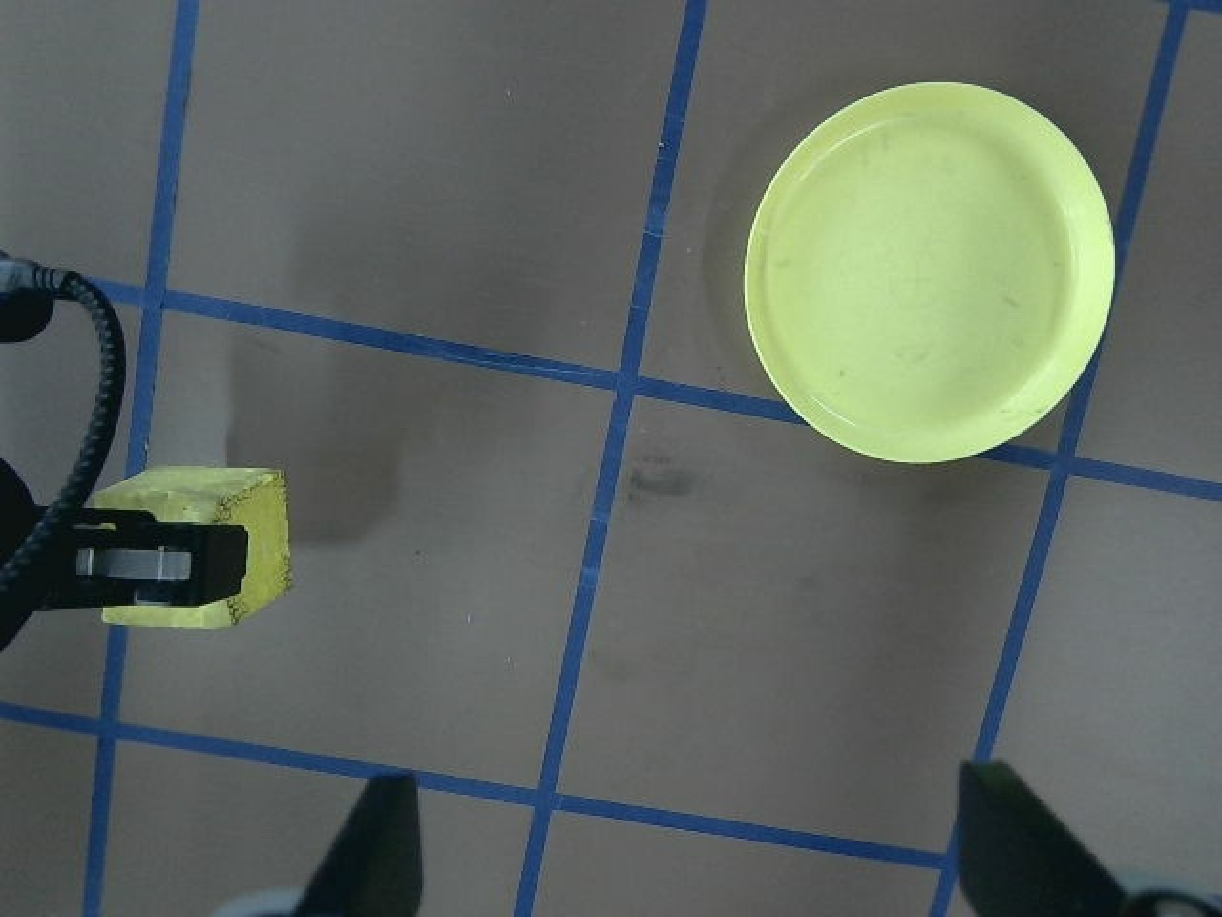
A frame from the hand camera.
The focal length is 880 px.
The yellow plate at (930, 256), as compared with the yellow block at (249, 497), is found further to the right in the image.
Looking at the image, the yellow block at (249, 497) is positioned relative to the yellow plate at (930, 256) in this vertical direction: down.
